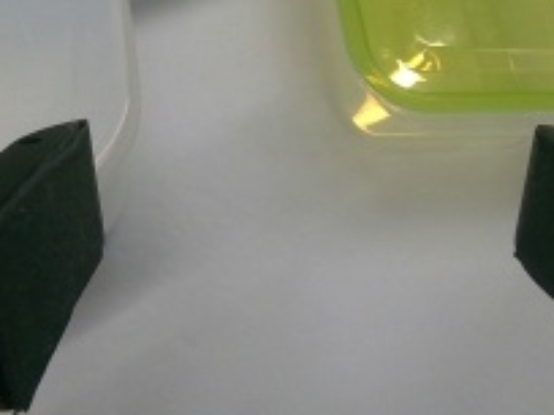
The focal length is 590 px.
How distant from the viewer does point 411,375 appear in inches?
7.59

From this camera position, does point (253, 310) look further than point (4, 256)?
Yes

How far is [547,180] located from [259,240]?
115 mm

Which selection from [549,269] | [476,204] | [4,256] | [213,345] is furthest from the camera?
[476,204]

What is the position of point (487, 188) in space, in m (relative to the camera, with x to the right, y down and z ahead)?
(0.080, -0.007, 0.225)

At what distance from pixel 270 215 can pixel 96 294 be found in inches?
2.42

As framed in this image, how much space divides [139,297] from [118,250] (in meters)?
0.02

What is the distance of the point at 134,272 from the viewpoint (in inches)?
7.28

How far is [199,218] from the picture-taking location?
196 mm

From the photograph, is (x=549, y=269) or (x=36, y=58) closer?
(x=549, y=269)

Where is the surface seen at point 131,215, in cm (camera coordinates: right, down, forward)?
(-4.7, 0.2, 19.1)

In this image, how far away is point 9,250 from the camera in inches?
2.92

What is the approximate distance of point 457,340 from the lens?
0.20 metres

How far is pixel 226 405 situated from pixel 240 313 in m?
0.03

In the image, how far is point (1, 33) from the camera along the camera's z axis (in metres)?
0.20

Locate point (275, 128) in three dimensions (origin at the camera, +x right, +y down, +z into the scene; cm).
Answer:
(-0.1, -2.9, 21.4)

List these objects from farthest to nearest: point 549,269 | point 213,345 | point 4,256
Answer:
point 213,345, point 549,269, point 4,256

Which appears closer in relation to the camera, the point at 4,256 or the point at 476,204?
the point at 4,256

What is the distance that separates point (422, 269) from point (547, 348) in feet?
0.17

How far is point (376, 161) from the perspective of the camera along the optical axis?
0.22 meters

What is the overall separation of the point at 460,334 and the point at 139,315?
0.347ft

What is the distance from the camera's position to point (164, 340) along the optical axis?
0.18 metres

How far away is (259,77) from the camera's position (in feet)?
0.72
